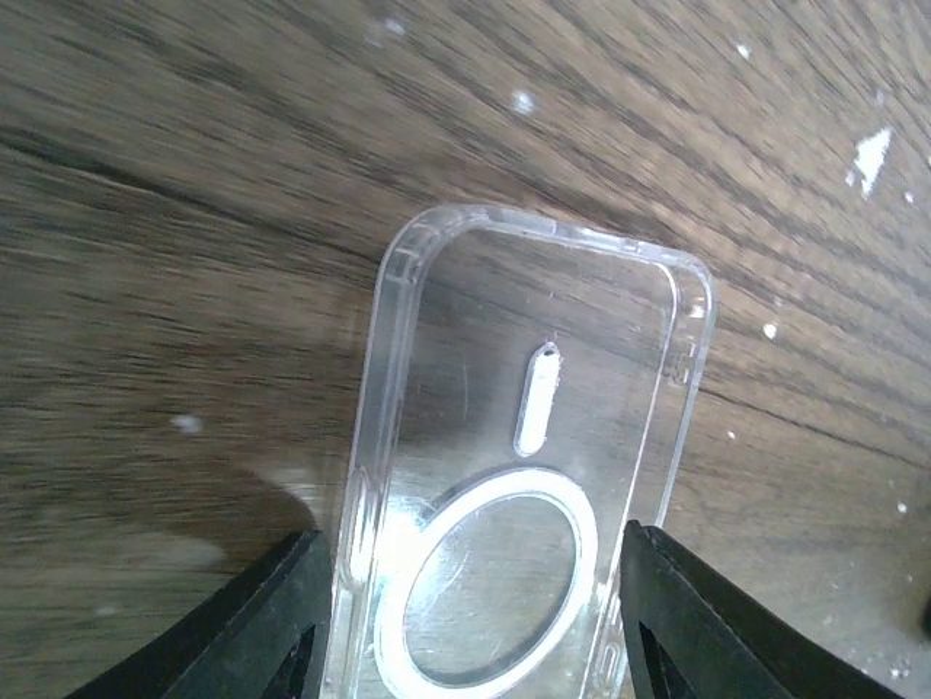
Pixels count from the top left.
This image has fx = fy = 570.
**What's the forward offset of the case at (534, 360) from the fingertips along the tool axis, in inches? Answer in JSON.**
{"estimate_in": 1.2}

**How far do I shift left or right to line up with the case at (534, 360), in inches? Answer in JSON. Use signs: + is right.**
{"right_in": 0.5}

